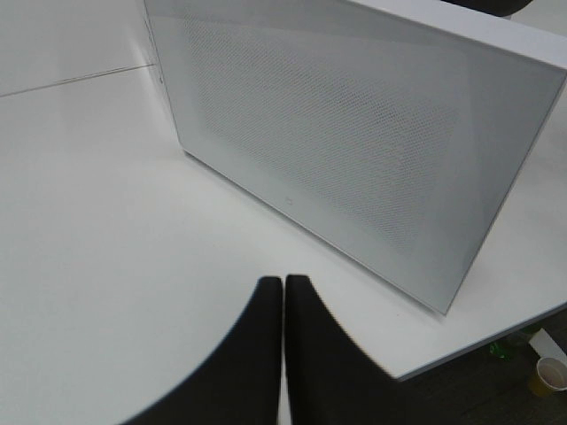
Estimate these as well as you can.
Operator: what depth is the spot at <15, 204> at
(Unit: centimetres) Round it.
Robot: 49 cm
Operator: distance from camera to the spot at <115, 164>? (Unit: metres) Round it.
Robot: 0.53 m
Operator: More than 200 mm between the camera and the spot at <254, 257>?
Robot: yes
